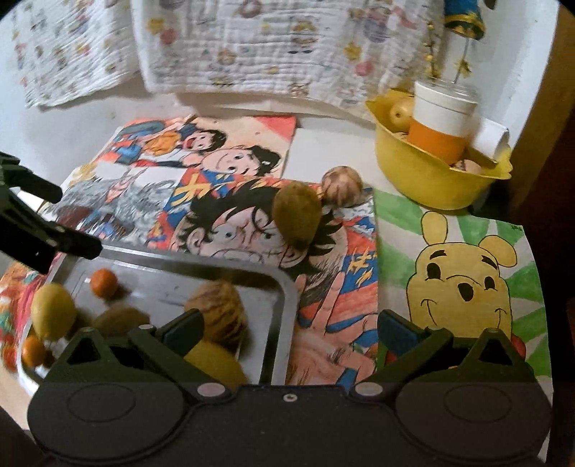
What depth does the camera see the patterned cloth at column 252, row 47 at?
About 32 centimetres.

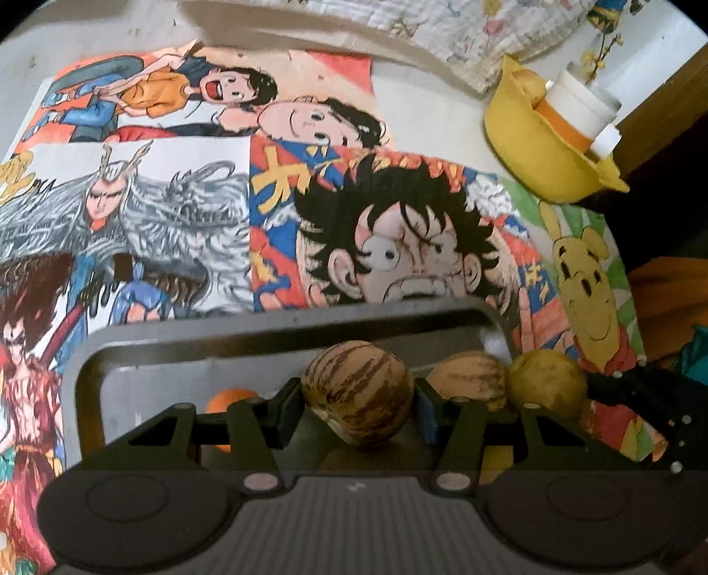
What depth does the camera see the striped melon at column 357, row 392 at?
About 13 centimetres.

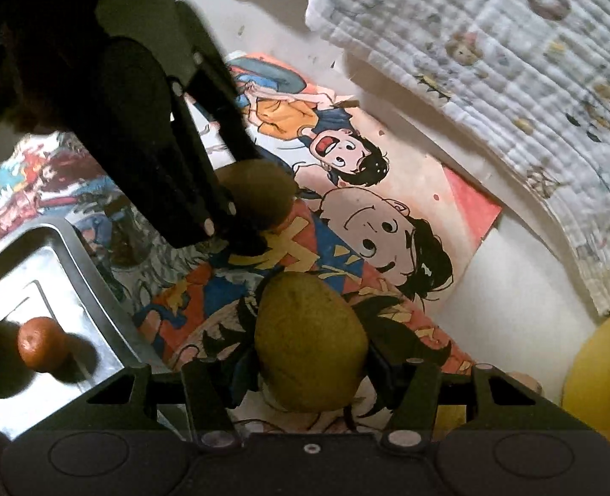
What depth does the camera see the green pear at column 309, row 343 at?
About 12 centimetres.

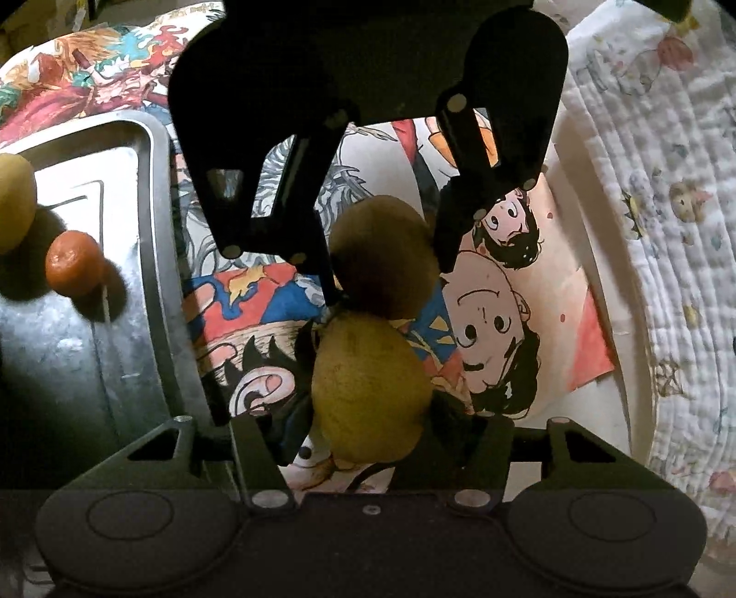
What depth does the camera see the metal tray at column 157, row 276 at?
About 14 centimetres.

